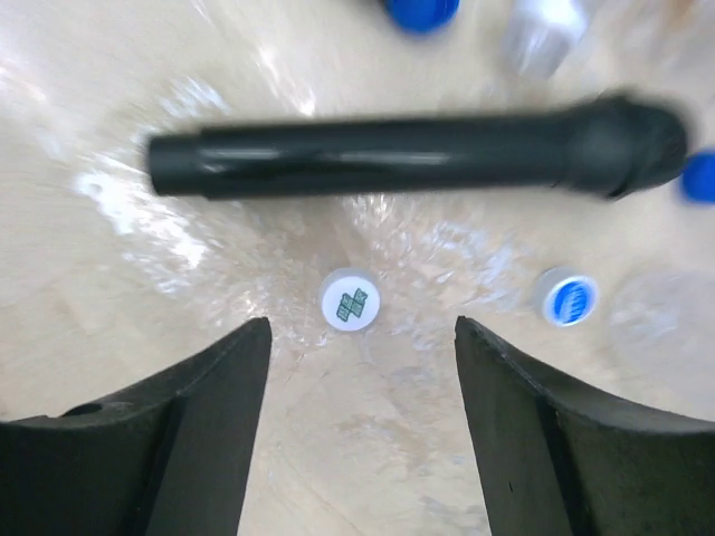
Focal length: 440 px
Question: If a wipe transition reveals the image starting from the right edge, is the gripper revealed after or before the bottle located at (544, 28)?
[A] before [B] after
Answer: B

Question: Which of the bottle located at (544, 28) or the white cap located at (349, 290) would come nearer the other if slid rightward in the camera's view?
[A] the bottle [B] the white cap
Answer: B

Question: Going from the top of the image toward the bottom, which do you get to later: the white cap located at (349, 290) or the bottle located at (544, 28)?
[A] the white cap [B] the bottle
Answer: A

